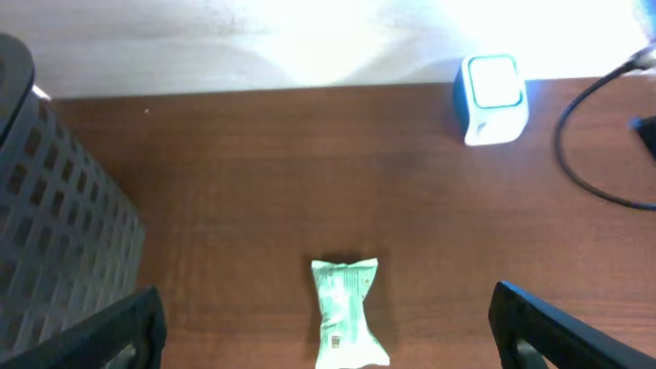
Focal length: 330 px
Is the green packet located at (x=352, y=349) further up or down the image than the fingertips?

down

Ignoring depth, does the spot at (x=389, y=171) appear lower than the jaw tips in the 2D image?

no

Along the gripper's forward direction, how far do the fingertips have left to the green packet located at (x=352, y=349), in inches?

approximately 7.5 inches

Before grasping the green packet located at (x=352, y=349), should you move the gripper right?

yes

